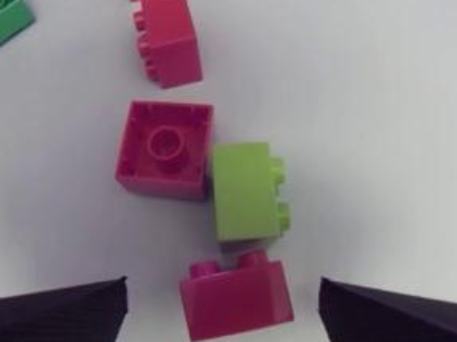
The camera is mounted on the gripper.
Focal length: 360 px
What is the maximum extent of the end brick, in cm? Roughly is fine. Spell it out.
three centimetres

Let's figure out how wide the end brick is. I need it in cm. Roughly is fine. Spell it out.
two centimetres

